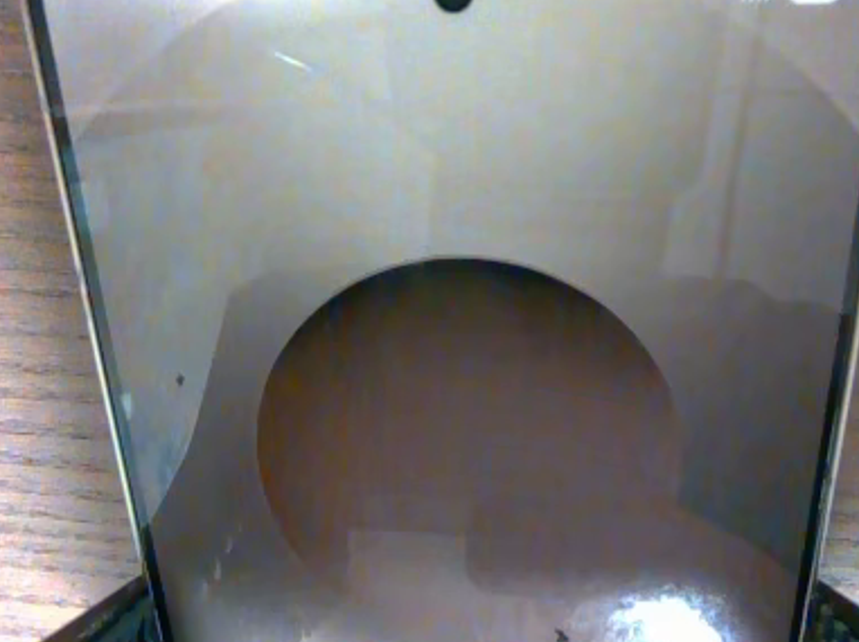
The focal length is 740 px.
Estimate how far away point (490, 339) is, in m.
0.08
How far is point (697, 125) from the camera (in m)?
0.07
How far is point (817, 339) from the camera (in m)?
0.08
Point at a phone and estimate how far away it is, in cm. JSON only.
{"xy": [474, 183], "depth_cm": 7.4}
